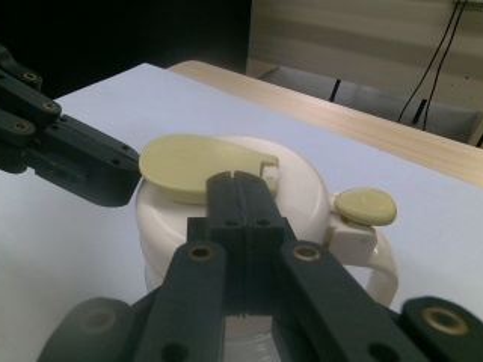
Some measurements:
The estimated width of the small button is 0.02 m.
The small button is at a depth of 0.12 m.
